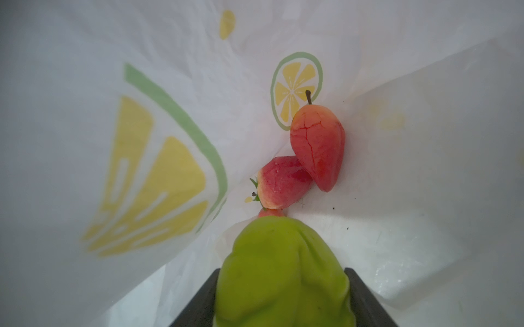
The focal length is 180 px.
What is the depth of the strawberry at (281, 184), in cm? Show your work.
Real span ≈ 4.3 cm
Edges: (266, 164), (295, 202)
Span in pixels = √((295 - 266)² + (202 - 164)²) = 48 px
Distance from the camera = focal length · real span / span in pixels = 180 · 4.3 / 48 = 16.1 cm
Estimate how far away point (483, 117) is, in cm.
10.4
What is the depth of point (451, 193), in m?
0.112
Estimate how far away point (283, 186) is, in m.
0.165
